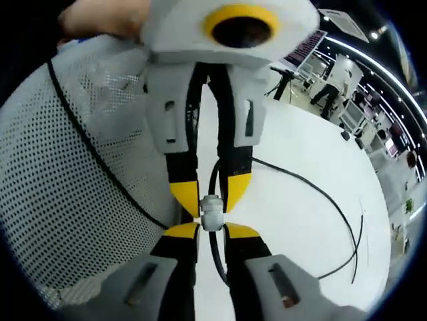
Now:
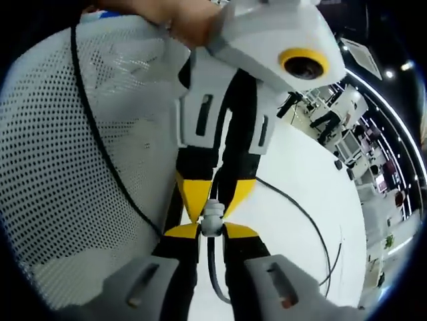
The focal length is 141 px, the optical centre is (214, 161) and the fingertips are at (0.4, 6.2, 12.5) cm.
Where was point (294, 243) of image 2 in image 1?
[314, 224]
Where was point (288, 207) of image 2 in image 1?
[301, 188]
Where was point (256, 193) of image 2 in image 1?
[265, 180]
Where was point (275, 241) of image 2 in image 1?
[293, 225]
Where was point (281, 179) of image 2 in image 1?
[289, 161]
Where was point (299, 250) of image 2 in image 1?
[320, 230]
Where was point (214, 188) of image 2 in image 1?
[212, 184]
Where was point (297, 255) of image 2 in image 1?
[319, 236]
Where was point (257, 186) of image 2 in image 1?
[266, 172]
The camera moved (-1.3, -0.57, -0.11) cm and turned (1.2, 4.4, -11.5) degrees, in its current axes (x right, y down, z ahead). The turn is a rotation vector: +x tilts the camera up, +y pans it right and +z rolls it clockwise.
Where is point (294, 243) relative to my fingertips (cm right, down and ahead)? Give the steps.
Match in image 1: (314, 224)
Lens distortion: too large to triangulate
Depth by eye ≈ 23.6 cm
Right of the camera ≈ 17.8 cm
Down from the camera ≈ 18.1 cm
Offset = (right, down, depth) - fingertips = (17.8, 18.1, 23.6) - (0.4, 6.2, 12.5) = (17.4, 11.9, 11.1) cm
Between the fingers? no
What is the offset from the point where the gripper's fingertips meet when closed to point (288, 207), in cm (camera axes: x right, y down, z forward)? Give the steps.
Match in image 1: (301, 188)
Lens distortion: too large to triangulate
Depth by eye ≈ 28.6 cm
Right of the camera ≈ 17.5 cm
Down from the camera ≈ 10.7 cm
Offset = (right, down, depth) - fingertips = (17.5, 10.7, 28.6) - (0.4, 6.2, 12.5) = (17.1, 4.5, 16.1) cm
Between the fingers? no
